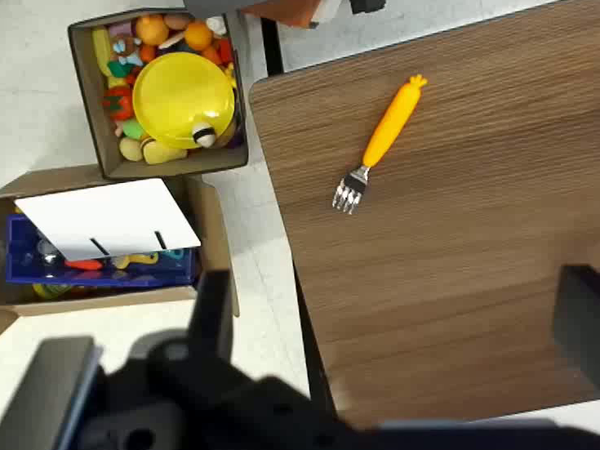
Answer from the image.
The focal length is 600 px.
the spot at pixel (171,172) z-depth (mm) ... 1124
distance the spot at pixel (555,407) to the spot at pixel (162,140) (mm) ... 808
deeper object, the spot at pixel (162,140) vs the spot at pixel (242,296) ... spot at pixel (242,296)
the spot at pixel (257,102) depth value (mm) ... 609
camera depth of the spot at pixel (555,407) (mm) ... 729
